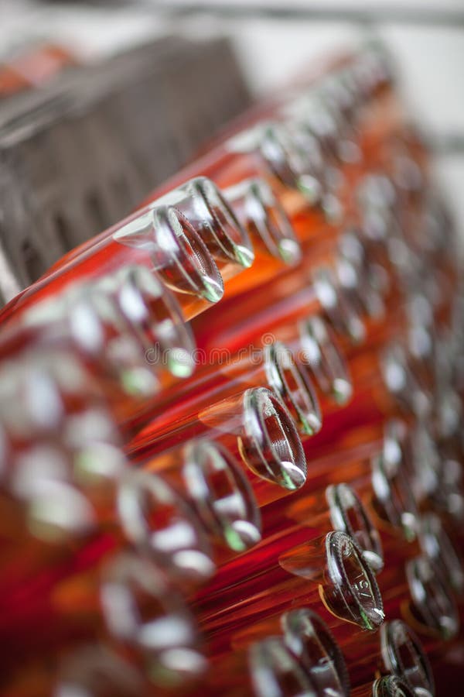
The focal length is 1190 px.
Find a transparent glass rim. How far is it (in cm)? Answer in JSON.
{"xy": [237, 492], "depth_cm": 17.9}
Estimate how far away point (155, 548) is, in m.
0.170
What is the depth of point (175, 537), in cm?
17.1
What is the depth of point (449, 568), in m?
0.256
